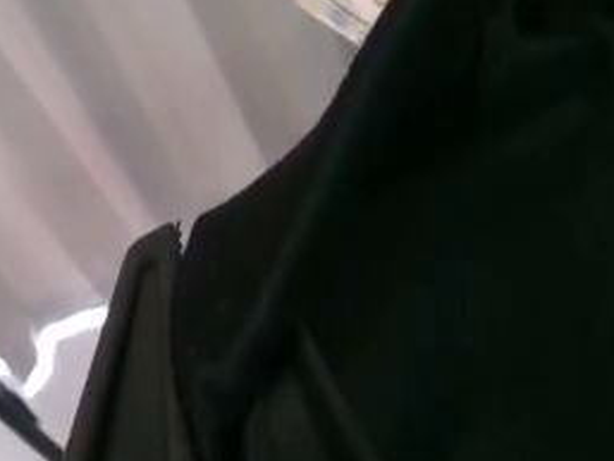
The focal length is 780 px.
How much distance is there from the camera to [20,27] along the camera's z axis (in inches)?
46.40

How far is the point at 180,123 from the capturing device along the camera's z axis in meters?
1.451

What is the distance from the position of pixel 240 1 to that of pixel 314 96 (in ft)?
0.893

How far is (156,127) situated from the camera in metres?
1.430

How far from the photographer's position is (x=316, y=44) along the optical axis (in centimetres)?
148.6

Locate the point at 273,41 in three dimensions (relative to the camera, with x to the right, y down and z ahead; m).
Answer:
(-0.066, -0.341, 1.445)

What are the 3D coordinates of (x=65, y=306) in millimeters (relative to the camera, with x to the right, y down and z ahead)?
(-504, 161, 1568)

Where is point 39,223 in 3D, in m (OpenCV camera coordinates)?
(-0.507, -0.015, 1.417)

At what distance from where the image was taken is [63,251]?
4.865ft

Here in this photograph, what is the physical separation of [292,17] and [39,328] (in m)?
0.801

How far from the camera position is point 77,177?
1401 millimetres

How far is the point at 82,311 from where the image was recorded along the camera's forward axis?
1.585 metres

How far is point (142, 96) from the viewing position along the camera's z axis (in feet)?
4.504

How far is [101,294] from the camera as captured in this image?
5.126 ft

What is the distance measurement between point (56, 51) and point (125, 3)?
0.451ft
